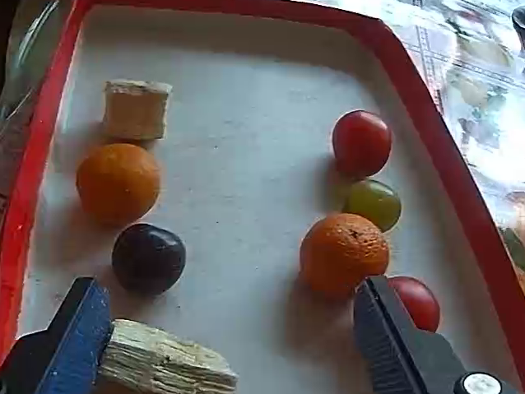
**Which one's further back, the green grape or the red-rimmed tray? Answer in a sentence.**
The green grape is deeper.

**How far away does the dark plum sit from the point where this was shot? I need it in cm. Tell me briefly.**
Close to 18.0 centimeters.

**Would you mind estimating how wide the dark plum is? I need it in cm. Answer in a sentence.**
My estimate is 2.7 centimeters.

